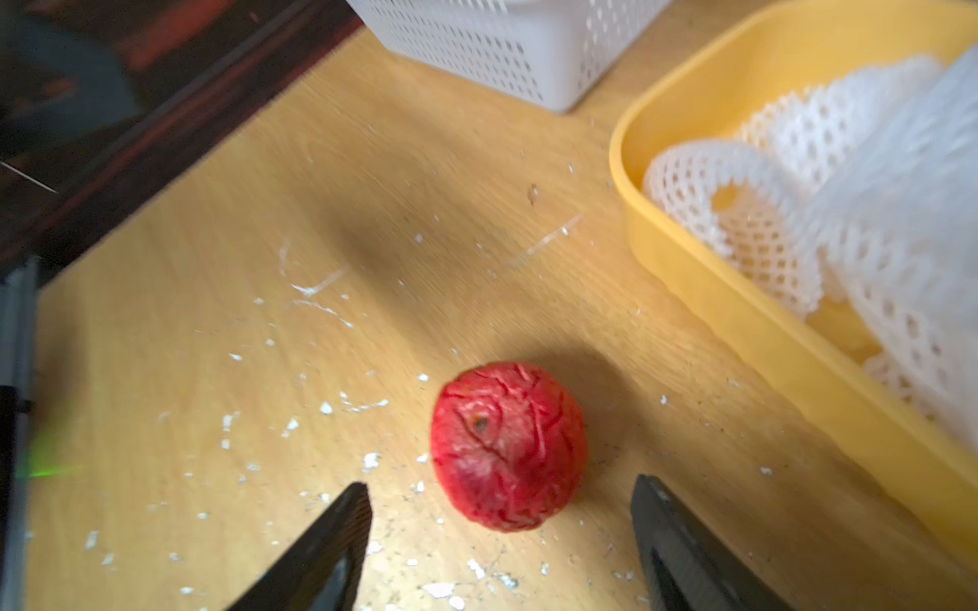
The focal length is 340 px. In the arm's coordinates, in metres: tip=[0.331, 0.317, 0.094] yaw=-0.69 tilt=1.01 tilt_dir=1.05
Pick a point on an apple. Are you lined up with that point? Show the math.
Apple: pixel (507, 451)
Spot straight below the gripper: (519, 501)
Offset right in the picture ≈ -0.003 m
Offset up in the picture ≈ 0.014 m
Picture right, in the arm's axes = (cos(yaw), sin(yaw)) = (cos(-0.69), sin(-0.69)) = (0.771, -0.637)
Picture up, in the arm's axes = (-sin(yaw), cos(yaw)) = (0.637, 0.771)
Move = offset right × picture right + offset up × picture up = -0.003 × (0.771, -0.637) + 0.014 × (0.637, 0.771) = (0.007, 0.013) m
Target = tip + move = (0.331, 0.317) + (0.007, 0.013) = (0.338, 0.330) m
Distance to move = √(0.007² + 0.013²) = 0.015 m
Lined up (within 0.02 m)? 0.015 < 0.02, so yes
